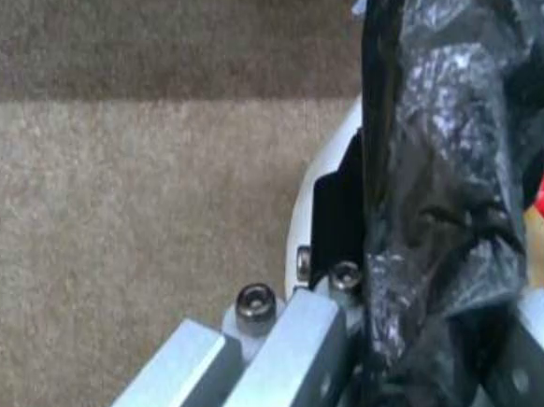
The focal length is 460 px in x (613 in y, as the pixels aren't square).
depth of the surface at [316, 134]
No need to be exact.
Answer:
0.45 meters.
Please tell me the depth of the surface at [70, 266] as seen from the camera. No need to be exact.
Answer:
0.39 meters.
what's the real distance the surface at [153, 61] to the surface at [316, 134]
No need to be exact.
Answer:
0.16 meters.
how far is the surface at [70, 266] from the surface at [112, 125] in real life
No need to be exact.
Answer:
0.10 meters.
